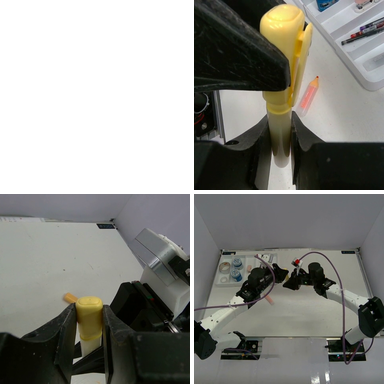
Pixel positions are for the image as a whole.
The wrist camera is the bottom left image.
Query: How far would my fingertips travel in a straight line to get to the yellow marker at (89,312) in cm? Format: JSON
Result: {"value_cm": 1.9}
